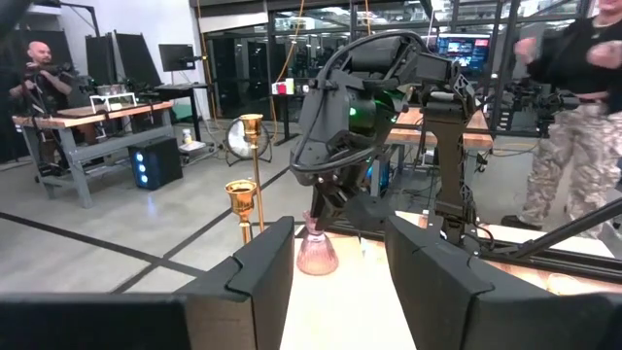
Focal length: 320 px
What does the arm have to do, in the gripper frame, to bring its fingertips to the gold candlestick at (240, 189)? Left by 8.5 cm, down by 6.4 cm and forward by 19.9 cm.
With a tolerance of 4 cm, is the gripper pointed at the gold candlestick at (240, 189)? No.
